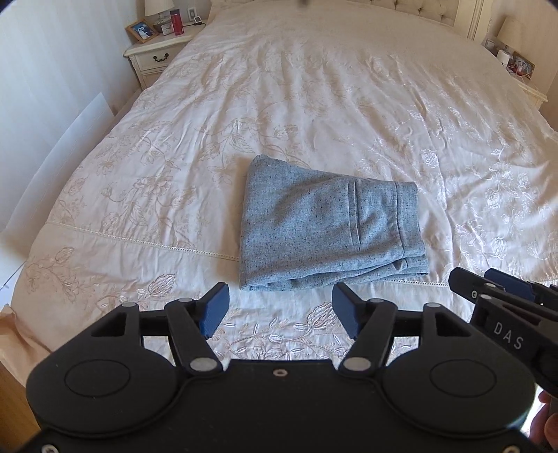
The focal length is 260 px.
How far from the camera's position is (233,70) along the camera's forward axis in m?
0.761

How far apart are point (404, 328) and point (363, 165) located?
0.484 m

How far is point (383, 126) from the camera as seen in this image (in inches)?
23.19

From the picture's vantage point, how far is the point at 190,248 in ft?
1.422

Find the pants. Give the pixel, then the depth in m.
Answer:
(332, 237), 0.406 m

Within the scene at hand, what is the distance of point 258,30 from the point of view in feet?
3.172

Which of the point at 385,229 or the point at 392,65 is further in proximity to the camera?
the point at 392,65

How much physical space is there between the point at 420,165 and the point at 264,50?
2.458 ft

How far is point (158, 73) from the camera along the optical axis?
1430 millimetres

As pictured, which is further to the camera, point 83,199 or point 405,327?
point 83,199

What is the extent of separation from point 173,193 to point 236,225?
157 millimetres

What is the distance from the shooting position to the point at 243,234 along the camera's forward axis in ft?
1.356

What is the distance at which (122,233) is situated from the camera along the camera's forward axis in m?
0.448

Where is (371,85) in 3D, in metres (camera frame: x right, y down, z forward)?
(0.281, -0.455, 0.697)

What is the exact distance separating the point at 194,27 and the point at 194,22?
0.154 metres

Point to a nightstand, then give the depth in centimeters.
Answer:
(156, 58), 131.9 centimeters

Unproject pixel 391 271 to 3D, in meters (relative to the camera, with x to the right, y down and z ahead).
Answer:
(0.174, 0.068, 0.385)

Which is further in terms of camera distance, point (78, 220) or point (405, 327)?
point (78, 220)

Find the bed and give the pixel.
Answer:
(313, 104)

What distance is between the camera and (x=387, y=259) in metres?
0.378
